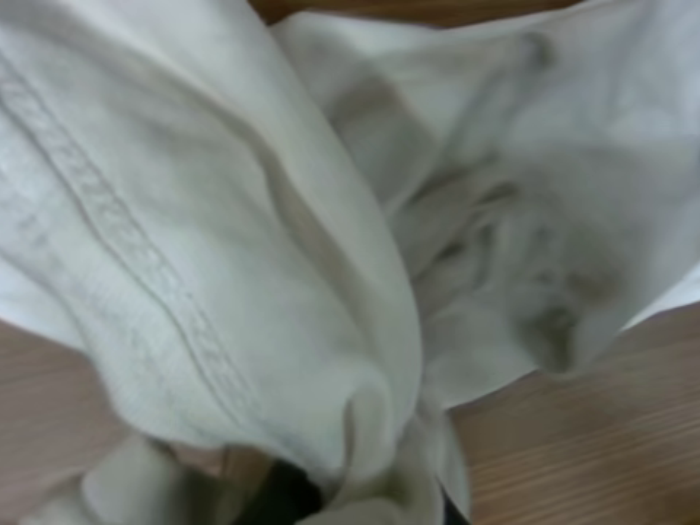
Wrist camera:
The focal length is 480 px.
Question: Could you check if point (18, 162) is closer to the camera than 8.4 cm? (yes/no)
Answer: no

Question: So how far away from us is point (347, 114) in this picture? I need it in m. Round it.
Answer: 0.19 m.

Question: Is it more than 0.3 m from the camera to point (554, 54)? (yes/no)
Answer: no

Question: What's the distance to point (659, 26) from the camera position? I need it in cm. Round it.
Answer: The camera is 22 cm from point (659, 26).

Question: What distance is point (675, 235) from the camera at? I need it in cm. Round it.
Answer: 25 cm or so.

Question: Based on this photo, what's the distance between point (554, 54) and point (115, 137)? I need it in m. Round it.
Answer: My estimate is 0.19 m.

